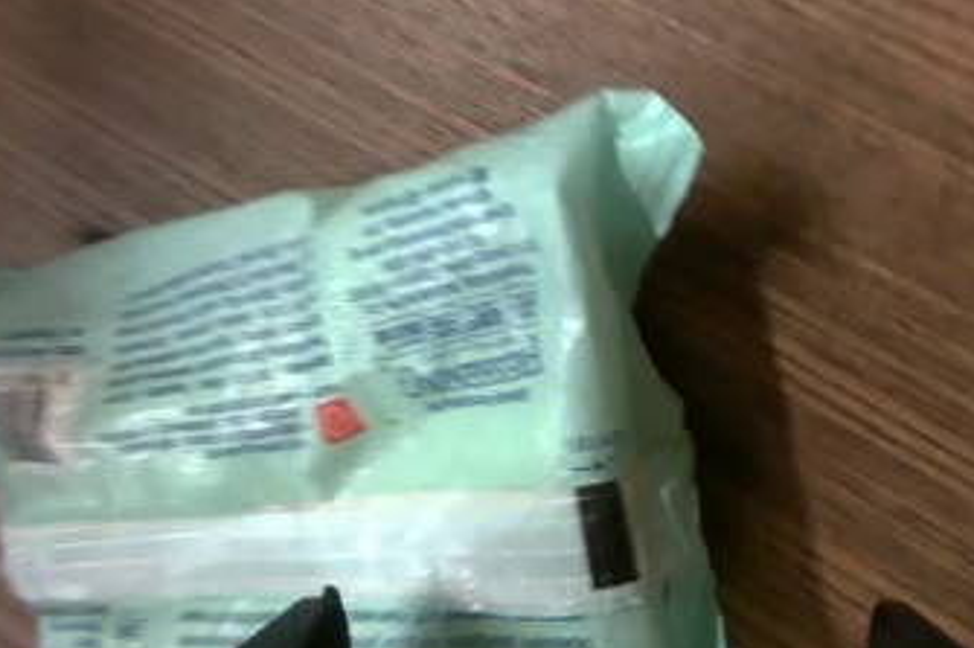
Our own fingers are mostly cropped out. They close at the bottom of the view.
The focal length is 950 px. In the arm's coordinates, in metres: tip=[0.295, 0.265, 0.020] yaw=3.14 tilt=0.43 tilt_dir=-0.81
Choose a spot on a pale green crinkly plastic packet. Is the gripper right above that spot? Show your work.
Pale green crinkly plastic packet: at (318, 390)
Spot straight below the gripper: (604, 641)
Offset right in the image ≈ -0.035 m
Offset up in the image ≈ 0.023 m
Image right, in the arm's axes = (cos(yaw), sin(yaw)) = (cos(3.14), sin(3.14)) = (-1.000, 0.002)
Image up, in the arm's axes = (-sin(yaw), cos(yaw)) = (-0.002, -1.000)
Move = offset right × image right + offset up × image up = -0.035 × (-1.000, 0.002) + 0.023 × (-0.002, -1.000) = (0.035, -0.023) m
Target = tip + move = (0.295, 0.265) + (0.035, -0.023) = (0.330, 0.242) m
Length of the move = √(0.035² + (-0.023)²) = 0.042 m
Lined up (within 0.02 m)? 0.042 ≥ 0.02, so no
